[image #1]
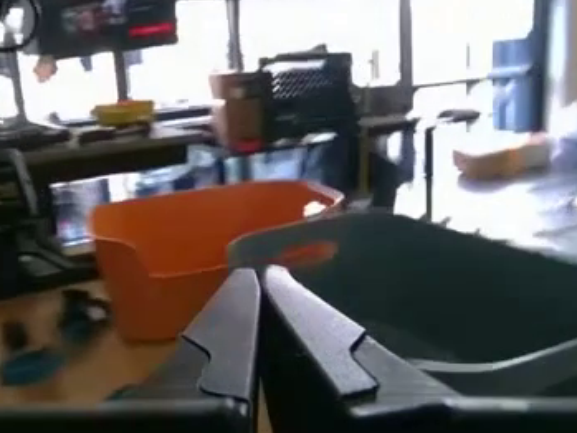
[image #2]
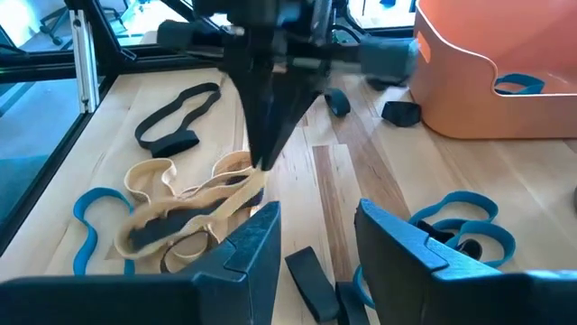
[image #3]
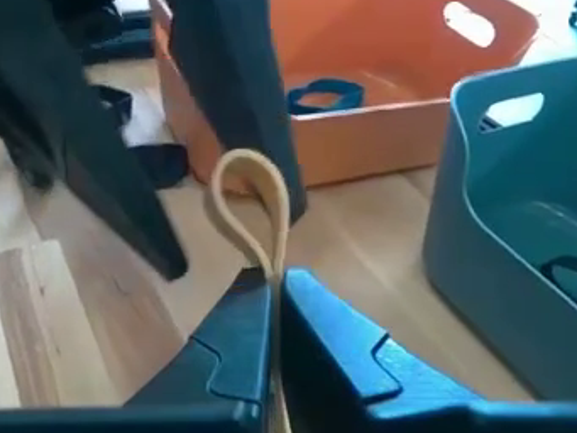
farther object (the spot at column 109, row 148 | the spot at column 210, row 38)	spot at column 210, row 38
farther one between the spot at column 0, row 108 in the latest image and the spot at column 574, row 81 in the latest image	spot at column 574, row 81 in the latest image
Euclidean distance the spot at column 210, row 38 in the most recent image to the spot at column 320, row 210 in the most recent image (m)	0.283
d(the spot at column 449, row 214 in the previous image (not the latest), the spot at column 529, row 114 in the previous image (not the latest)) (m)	0.151
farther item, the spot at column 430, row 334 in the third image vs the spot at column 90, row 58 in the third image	spot at column 90, row 58 in the third image
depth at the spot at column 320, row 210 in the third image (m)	0.403
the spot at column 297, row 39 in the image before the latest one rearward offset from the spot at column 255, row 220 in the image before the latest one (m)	0.104
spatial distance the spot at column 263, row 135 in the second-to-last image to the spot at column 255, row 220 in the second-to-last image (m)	0.135
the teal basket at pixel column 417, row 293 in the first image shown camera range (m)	0.517
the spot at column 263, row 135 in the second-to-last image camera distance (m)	0.214
